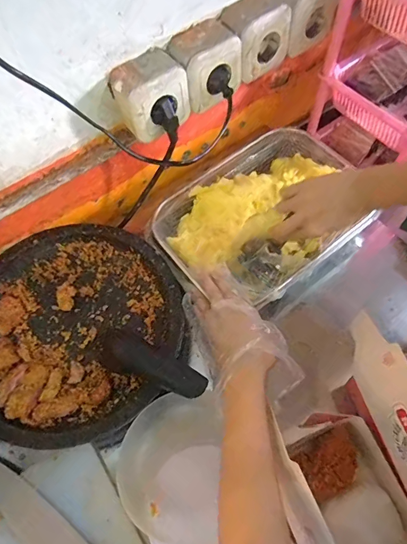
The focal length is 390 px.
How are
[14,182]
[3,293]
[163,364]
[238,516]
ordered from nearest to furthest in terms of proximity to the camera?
1. [238,516]
2. [163,364]
3. [14,182]
4. [3,293]

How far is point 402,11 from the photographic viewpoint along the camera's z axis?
0.454 m

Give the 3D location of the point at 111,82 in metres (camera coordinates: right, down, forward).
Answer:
(-0.110, -0.225, 0.467)

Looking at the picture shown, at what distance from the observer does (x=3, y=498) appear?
0.443 meters

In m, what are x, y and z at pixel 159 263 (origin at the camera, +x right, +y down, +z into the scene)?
(-0.061, -0.011, 0.525)

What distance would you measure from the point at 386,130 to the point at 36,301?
22.05 inches

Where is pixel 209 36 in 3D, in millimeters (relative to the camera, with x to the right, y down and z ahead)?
(6, -282, 474)

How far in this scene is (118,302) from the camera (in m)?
0.534

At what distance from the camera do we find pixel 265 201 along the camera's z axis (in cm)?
54.8

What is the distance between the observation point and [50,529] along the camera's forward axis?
43.1 centimetres

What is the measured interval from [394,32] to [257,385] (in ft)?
1.504

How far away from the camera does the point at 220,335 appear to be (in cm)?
45.7

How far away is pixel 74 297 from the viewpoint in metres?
0.541

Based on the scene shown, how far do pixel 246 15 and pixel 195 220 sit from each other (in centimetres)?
26.4

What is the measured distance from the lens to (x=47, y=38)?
39.4 centimetres

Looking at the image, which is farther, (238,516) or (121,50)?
(121,50)

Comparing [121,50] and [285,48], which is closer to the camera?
[121,50]

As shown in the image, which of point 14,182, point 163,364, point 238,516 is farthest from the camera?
point 14,182

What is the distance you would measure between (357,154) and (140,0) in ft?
1.434

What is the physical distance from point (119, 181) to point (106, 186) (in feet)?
0.074

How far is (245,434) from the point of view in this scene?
352mm

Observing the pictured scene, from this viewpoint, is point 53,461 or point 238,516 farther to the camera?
point 53,461

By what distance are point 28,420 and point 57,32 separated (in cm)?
42.2
